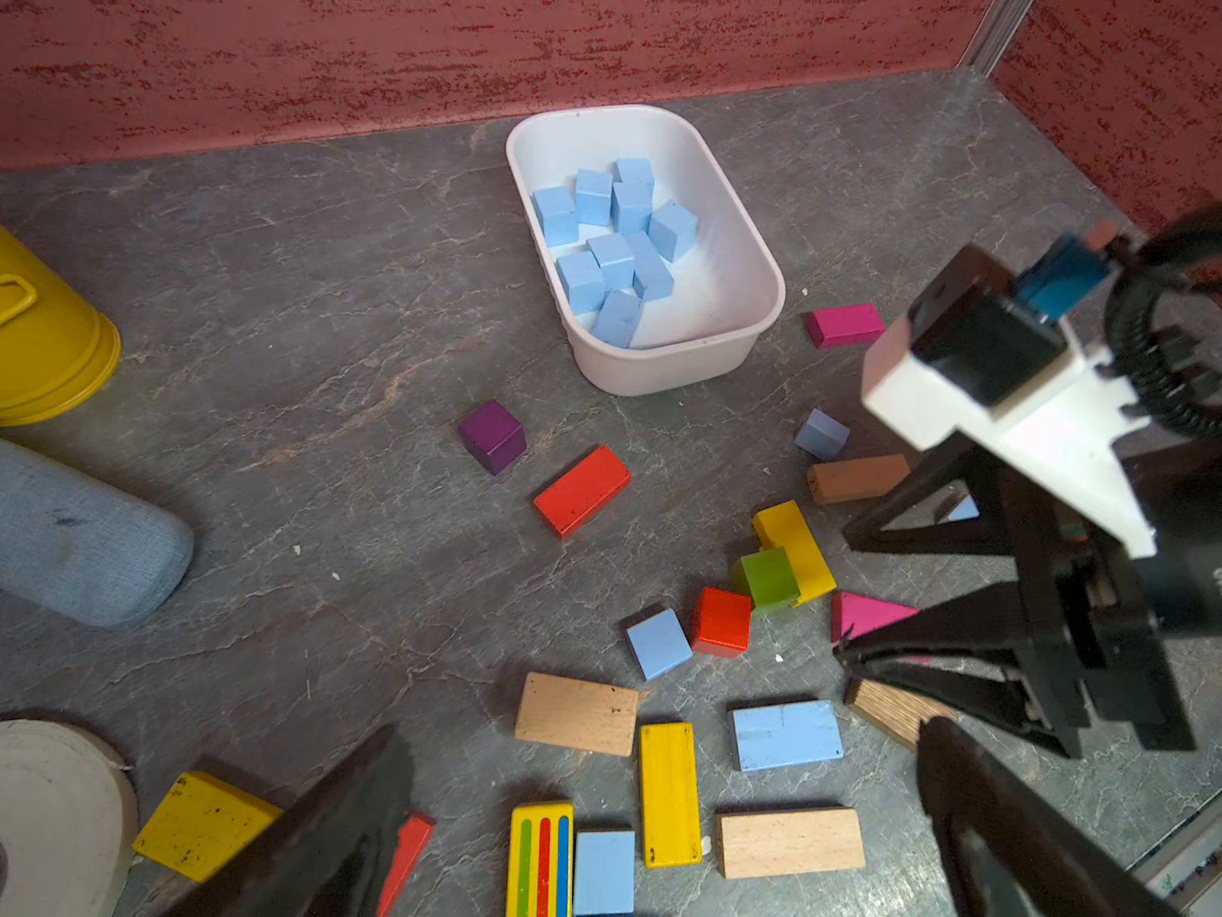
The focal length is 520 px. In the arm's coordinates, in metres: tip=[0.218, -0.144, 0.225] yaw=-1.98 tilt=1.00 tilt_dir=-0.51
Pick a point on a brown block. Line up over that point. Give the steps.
Brown block: at (576, 714)
Spot straight below the gripper: (608, 762)
Gap right in the picture ≈ -0.020 m
Gap up in the picture ≈ 0.020 m
Picture right, in the arm's axes = (cos(yaw), sin(yaw)) = (cos(-1.98), sin(-1.98)) = (-0.398, -0.917)
Picture up, in the arm's axes = (-sin(yaw), cos(yaw)) = (0.917, -0.398)
Move = gap right × picture right + gap up × picture up = -0.020 × (-0.398, -0.917) + 0.020 × (0.917, -0.398) = (0.026, 0.010) m
New position = tip + move = (0.218, -0.144) + (0.026, 0.010) = (0.244, -0.134) m
Distance to move = √(0.026² + 0.010²) = 0.028 m
Already lined up (within 0.02 m)? 0.028 ≥ 0.02, so no
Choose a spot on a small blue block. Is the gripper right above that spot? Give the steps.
Small blue block: at (790, 733)
Spot straight below the gripper: (608, 762)
Gap right in the picture ≈ 0.099 m
Gap up in the picture ≈ 0.013 m
Picture right, in the arm's axes = (cos(yaw), sin(yaw)) = (cos(-1.98), sin(-1.98)) = (-0.398, -0.917)
Picture up, in the arm's axes = (-sin(yaw), cos(yaw)) = (0.917, -0.398)
Move = gap right × picture right + gap up × picture up = 0.099 × (-0.398, -0.917) + 0.013 × (0.917, -0.398) = (-0.027, -0.096) m
New position = tip + move = (0.218, -0.144) + (-0.027, -0.096) = (0.191, -0.240) m
Distance to move = √((-0.027)² + (-0.096)²) = 0.100 m
Lined up (within 0.02 m)? 0.100 ≥ 0.02, so no
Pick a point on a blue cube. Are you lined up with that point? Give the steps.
Blue cube: at (551, 199)
Spot straight below the gripper: (608, 762)
Gap right in the picture ≈ -0.069 m
Gap up in the picture ≈ 0.382 m
Picture right, in the arm's axes = (cos(yaw), sin(yaw)) = (cos(-1.98), sin(-1.98)) = (-0.398, -0.917)
Picture up, in the arm's axes = (-sin(yaw), cos(yaw)) = (0.917, -0.398)
Move = gap right × picture right + gap up × picture up = -0.069 × (-0.398, -0.917) + 0.382 × (0.917, -0.398) = (0.378, -0.089) m
New position = tip + move = (0.218, -0.144) + (0.378, -0.089) = (0.596, -0.233) m
Distance to move = √(0.378² + (-0.089)²) = 0.388 m
Lined up (within 0.02 m)? 0.388 ≥ 0.02, so no
